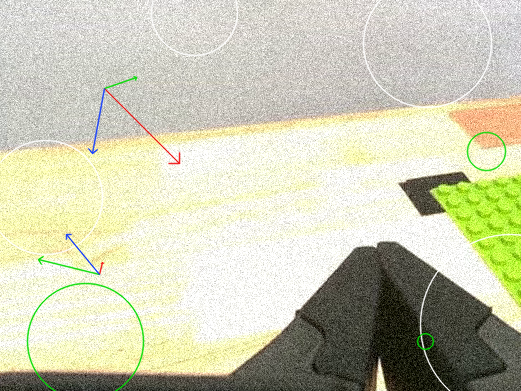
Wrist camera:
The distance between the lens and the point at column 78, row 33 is 94.3 cm.
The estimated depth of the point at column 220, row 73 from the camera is 102.3 cm.
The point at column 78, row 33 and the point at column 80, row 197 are 60.4 cm apart.
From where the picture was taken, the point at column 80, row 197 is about 42.7 cm away.
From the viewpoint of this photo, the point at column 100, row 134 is 104.4 cm away.
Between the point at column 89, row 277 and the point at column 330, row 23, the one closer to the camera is the point at column 89, row 277.
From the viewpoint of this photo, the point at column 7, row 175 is 46.1 cm away.
